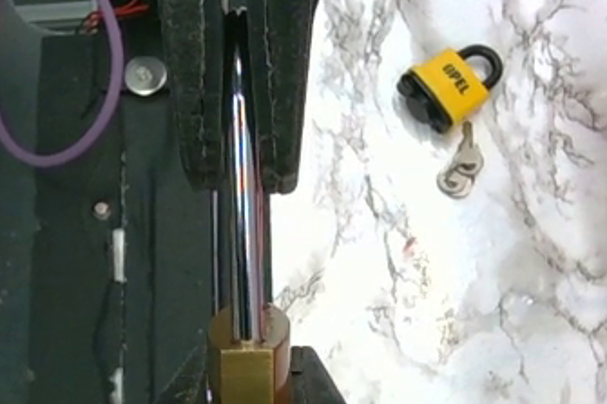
The padlock at 441,87 is positioned to the gripper's right.
